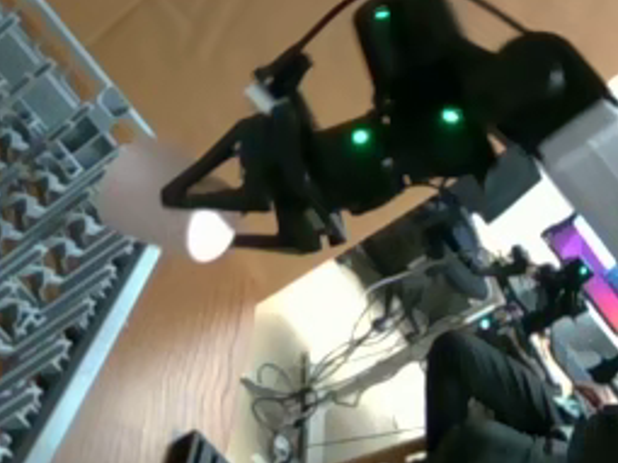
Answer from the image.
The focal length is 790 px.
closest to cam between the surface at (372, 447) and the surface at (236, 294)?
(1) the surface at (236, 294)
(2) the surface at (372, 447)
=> 1
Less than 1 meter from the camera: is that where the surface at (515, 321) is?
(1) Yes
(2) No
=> 2
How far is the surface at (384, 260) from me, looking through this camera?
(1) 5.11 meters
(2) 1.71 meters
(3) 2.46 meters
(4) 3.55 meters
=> 4
